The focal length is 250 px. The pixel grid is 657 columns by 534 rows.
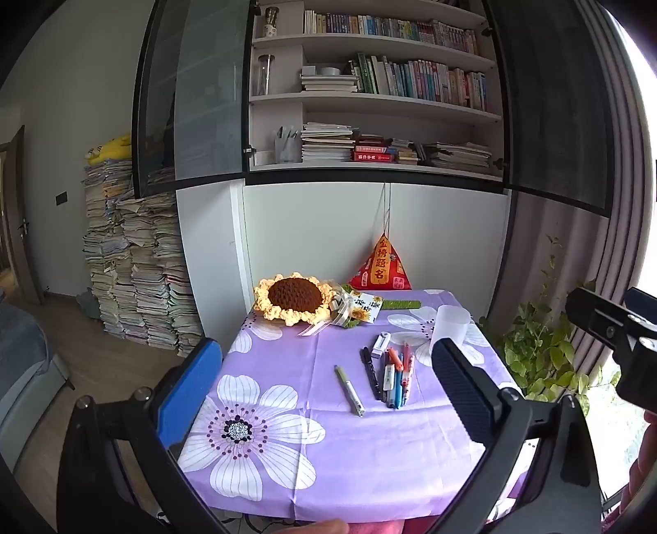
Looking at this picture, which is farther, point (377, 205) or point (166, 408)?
point (377, 205)

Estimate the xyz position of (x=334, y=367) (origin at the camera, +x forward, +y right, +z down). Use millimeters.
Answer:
(460, 10, 191)

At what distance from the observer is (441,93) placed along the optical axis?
0.800 meters

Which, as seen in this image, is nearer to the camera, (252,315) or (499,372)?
(499,372)

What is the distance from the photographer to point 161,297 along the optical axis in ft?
3.410

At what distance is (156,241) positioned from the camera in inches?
36.57

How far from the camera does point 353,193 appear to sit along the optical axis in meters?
0.839

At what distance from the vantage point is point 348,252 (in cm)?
91.8

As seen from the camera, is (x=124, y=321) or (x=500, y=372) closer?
(x=500, y=372)

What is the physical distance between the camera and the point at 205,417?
1.065ft

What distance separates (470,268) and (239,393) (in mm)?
956

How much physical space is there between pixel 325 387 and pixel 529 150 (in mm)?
1031

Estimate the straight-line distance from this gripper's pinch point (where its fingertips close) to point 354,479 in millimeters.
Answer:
274

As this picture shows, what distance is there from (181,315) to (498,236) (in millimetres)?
1490

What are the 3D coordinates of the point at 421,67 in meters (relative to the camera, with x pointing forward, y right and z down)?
(0.757, 0.388, -0.848)

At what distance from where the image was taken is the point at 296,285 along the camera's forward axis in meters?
0.604

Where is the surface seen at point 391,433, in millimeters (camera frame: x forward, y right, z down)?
(316, 94, 251)

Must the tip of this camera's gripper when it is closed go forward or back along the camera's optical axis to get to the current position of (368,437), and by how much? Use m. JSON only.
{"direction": "forward", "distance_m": 0.181}

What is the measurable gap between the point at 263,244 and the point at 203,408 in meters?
0.657

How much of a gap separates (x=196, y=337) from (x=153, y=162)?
37.23 inches

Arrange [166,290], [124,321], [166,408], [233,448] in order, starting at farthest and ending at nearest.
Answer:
[124,321], [166,290], [233,448], [166,408]

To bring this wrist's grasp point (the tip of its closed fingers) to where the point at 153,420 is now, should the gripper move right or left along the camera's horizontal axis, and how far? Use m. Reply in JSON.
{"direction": "left", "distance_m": 0.056}

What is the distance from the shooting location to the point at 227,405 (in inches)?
13.94

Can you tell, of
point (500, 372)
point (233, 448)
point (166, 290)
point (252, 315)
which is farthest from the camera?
point (166, 290)

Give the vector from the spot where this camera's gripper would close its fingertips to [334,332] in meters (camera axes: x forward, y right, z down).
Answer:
(0.432, 0.012, 0.113)

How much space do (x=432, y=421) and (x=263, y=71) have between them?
3.713ft

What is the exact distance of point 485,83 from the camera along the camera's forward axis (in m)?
0.740
